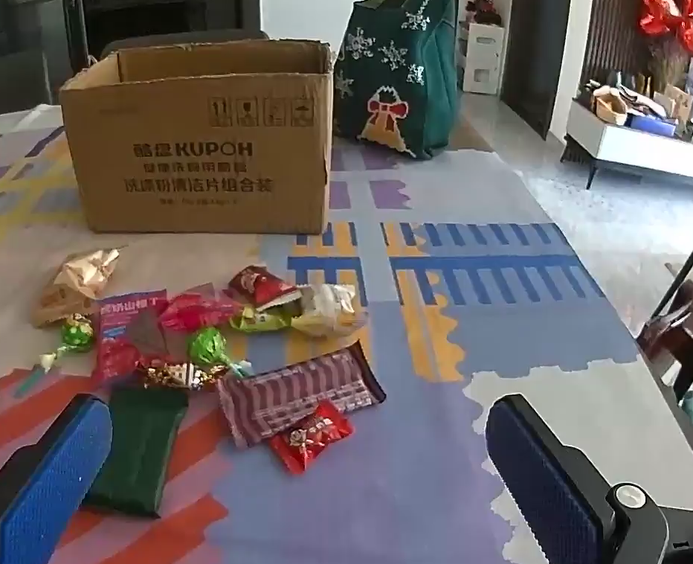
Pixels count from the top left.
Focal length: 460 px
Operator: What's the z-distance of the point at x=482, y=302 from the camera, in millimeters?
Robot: I'd say 351 mm.
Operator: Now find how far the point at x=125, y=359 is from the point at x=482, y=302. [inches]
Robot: Somewhere around 10.4 in.
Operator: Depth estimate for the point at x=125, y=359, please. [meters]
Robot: The depth is 0.265 m.
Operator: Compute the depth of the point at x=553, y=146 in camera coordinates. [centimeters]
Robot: 259.7 cm or so.
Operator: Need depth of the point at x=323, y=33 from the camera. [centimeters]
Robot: Roughly 137.9 cm.
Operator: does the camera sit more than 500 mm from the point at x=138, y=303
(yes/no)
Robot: No.
